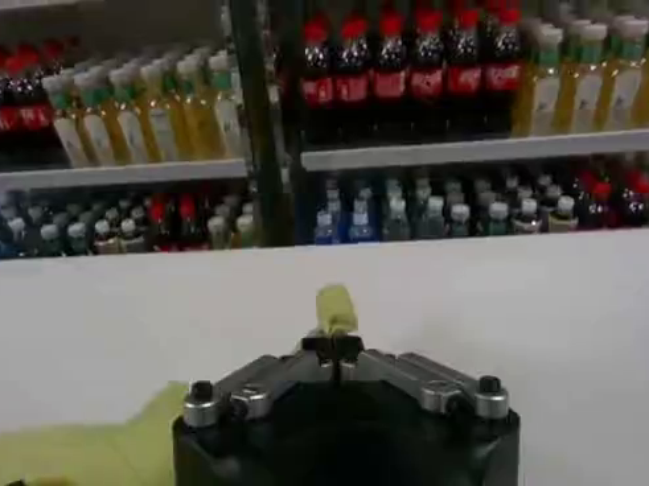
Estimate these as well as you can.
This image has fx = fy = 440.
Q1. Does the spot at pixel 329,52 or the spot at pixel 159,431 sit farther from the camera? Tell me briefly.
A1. The spot at pixel 329,52, by depth.

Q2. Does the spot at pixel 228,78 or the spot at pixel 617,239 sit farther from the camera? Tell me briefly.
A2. The spot at pixel 228,78, by depth.

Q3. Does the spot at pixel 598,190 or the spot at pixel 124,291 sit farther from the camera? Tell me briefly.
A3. The spot at pixel 598,190, by depth.

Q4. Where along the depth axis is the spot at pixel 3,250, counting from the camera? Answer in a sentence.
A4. It's 109.9 cm away.

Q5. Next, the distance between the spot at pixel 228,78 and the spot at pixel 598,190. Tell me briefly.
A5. Looks like 80.2 cm.

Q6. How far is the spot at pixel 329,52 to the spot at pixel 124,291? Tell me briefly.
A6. About 64.4 cm apart.

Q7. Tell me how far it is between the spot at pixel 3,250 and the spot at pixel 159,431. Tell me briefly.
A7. ~110.5 cm

